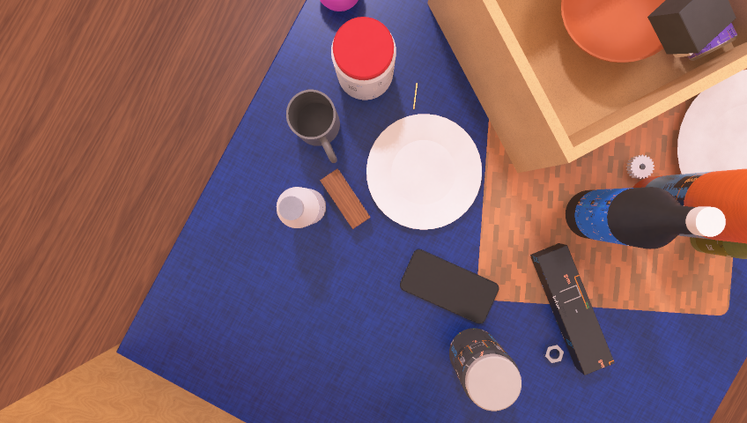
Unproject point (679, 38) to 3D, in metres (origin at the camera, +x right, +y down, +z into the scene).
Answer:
(0.382, -0.216, 0.663)

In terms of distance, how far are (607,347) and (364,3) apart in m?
0.644

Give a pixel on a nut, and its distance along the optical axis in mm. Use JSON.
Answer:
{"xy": [557, 356], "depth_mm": 832}

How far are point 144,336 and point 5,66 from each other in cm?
128.6

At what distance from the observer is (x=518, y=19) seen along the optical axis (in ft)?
2.709

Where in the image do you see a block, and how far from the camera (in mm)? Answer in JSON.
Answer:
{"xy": [344, 198], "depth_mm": 799}

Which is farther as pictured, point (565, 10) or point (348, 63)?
point (565, 10)

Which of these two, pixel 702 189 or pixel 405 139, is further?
pixel 405 139

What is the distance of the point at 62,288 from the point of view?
165.4cm

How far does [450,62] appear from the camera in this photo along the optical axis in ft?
2.727

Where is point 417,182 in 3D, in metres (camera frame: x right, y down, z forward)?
(0.068, -0.045, 0.831)

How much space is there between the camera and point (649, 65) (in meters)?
0.827

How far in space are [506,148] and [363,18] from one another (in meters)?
0.296

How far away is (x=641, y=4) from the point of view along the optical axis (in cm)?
79.5

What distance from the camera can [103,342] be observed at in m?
1.657

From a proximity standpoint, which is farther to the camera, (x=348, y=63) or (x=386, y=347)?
(x=386, y=347)

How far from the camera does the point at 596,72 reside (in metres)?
0.827

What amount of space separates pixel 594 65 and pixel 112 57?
142.8 centimetres

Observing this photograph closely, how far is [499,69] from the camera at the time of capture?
67.1 cm
